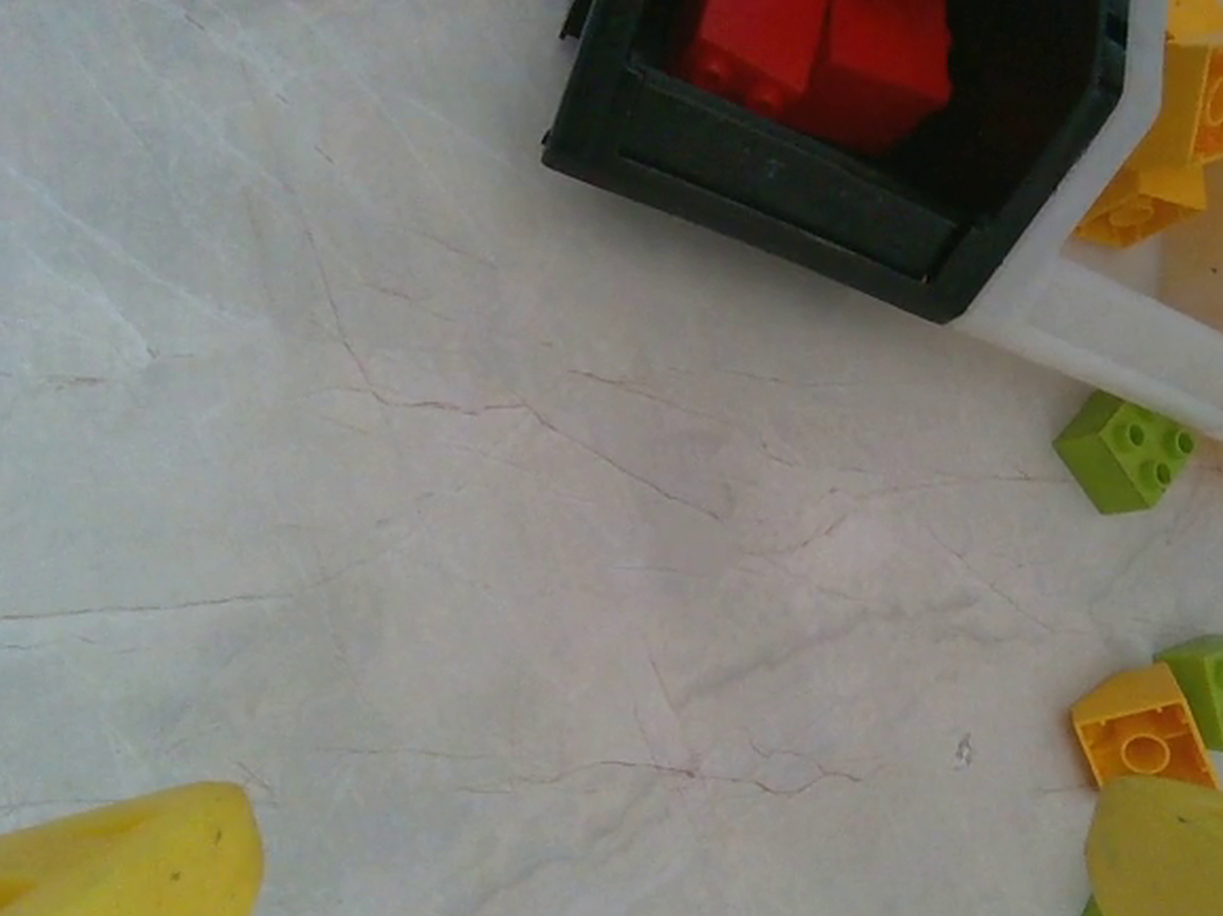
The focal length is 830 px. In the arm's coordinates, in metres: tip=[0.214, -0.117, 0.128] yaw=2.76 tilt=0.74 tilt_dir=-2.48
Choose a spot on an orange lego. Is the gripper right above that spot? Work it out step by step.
Orange lego: at (1135, 728)
Going straight down, the gripper lands at: (468, 737)
Error right in the image ≈ 0.198 m
Error up in the image ≈ -0.006 m
Image right, in the arm's axes = (cos(yaw), sin(yaw)) = (cos(2.76), sin(2.76)) = (-0.928, 0.372)
Image up, in the arm's axes = (-sin(yaw), cos(yaw)) = (-0.372, -0.928)
Move = error right · image right + error up · image up = 0.198 · (-0.928, 0.372) + (-0.006) · (-0.372, -0.928) = (-0.182, 0.079) m
Target = tip + move = (0.214, -0.117) + (-0.182, 0.079) = (0.032, -0.038) m
Length of the move = √((-0.182)² + 0.079²) = 0.198 m
Lined up (within 0.02 m)? 0.198 ≥ 0.02, so no
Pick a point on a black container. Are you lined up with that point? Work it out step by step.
Black container: at (915, 227)
Going straight down, the gripper lands at: (468, 737)
Error right in the image ≈ 0.100 m
Error up in the image ≈ 0.126 m
Image right, in the arm's axes = (cos(yaw), sin(yaw)) = (cos(2.76), sin(2.76)) = (-0.928, 0.372)
Image up, in the arm's axes = (-sin(yaw), cos(yaw)) = (-0.372, -0.928)
Move = error right · image right + error up · image up = 0.100 · (-0.928, 0.372) + 0.126 · (-0.372, -0.928) = (-0.140, -0.080) m
Target = tip + move = (0.214, -0.117) + (-0.140, -0.080) = (0.074, -0.197) m
Length of the move = √((-0.140)² + (-0.080)²) = 0.161 m
Lined up (within 0.02 m)? 0.161 ≥ 0.02, so no
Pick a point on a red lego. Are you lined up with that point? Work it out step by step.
Red lego: at (750, 53)
Going straight down, the gripper lands at: (468, 737)
Error right in the image ≈ 0.057 m
Error up in the image ≈ 0.168 m
Image right, in the arm's axes = (cos(yaw), sin(yaw)) = (cos(2.76), sin(2.76)) = (-0.928, 0.372)
Image up, in the arm's axes = (-sin(yaw), cos(yaw)) = (-0.372, -0.928)
Move = error right · image right + error up · image up = 0.057 · (-0.928, 0.372) + 0.168 · (-0.372, -0.928) = (-0.115, -0.135) m
Target = tip + move = (0.214, -0.117) + (-0.115, -0.135) = (0.099, -0.252) m
Length of the move = √((-0.115)² + (-0.135)²) = 0.177 m
Lined up (within 0.02 m)? 0.177 ≥ 0.02, so no
